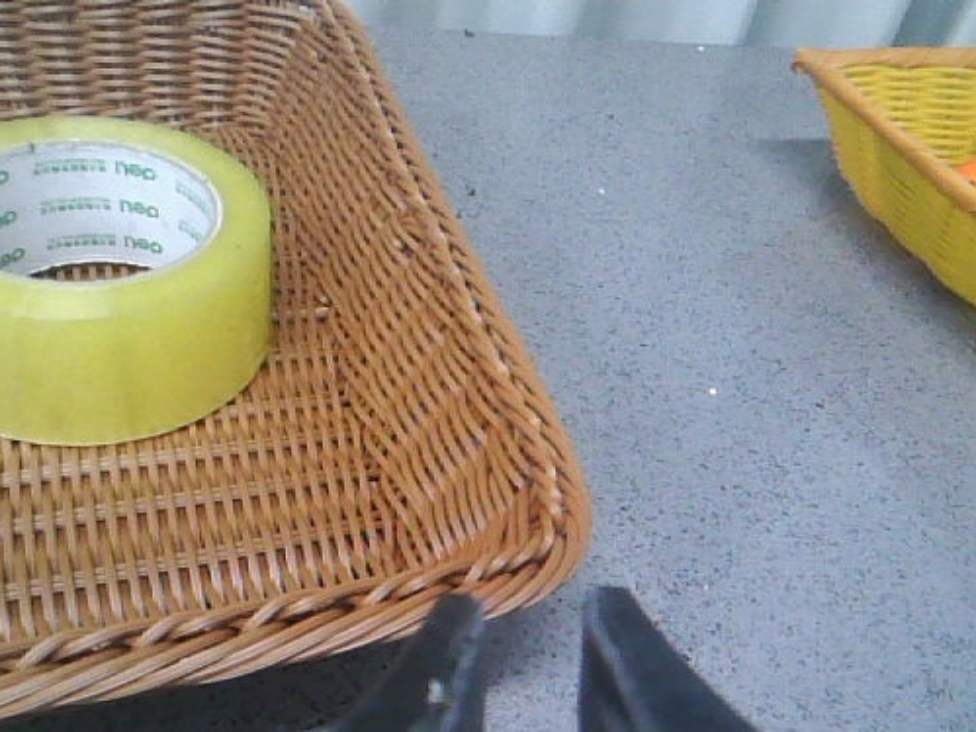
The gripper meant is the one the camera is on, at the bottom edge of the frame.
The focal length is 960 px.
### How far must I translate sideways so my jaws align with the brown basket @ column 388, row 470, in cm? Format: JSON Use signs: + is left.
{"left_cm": 4.1}

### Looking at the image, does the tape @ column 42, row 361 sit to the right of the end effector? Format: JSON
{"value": false}

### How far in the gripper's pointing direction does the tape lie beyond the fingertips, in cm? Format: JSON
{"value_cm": 16.1}

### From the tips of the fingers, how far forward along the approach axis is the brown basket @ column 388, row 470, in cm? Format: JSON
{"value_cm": 17.6}

